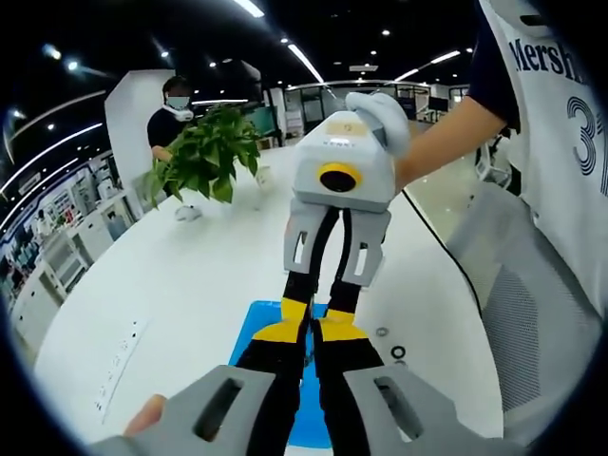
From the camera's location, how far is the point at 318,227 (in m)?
0.17

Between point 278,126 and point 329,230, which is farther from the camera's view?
point 278,126

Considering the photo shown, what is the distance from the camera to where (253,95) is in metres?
1.53

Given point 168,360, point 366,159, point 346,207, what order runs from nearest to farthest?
point 366,159, point 346,207, point 168,360

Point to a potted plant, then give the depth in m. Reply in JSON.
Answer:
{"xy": [204, 157], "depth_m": 0.419}

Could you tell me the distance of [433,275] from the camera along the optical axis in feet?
0.98

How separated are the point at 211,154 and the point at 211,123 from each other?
154mm

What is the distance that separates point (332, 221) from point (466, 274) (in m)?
0.34

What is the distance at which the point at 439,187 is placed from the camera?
2484 mm

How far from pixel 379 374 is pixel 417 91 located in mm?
7039

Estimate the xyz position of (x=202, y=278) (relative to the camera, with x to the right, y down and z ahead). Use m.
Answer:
(-0.218, 0.102, 0.367)

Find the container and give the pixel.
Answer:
[249, 332]

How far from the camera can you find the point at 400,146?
12.0 cm

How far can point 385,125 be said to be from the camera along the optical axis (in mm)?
114

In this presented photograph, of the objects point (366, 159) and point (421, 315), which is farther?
point (421, 315)

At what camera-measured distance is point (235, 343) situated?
0.24 metres

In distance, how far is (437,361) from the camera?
0.17 meters

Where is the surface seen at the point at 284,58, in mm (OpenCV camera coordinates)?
(-586, -4211, 3584)

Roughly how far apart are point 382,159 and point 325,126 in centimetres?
4.1
